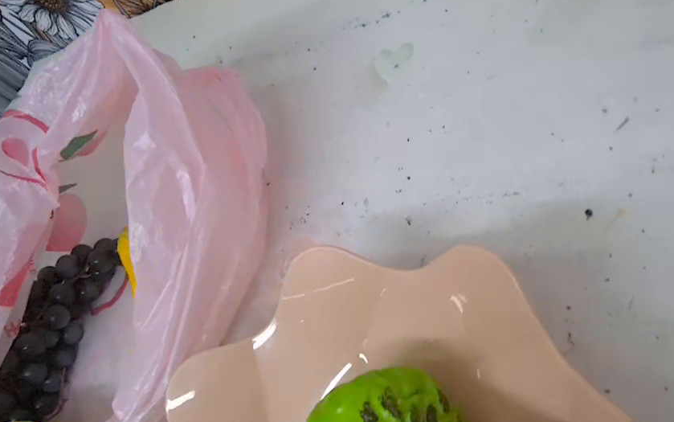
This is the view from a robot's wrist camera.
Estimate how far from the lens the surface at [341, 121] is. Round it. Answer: Depth: 42cm.
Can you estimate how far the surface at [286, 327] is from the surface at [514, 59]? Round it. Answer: Just about 22cm.
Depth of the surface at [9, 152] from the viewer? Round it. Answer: Its depth is about 41cm.
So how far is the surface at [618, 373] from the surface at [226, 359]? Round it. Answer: About 20cm apart.
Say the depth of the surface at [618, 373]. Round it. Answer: 23cm or so.
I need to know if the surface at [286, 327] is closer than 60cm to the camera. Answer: yes
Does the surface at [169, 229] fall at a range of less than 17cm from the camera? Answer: no
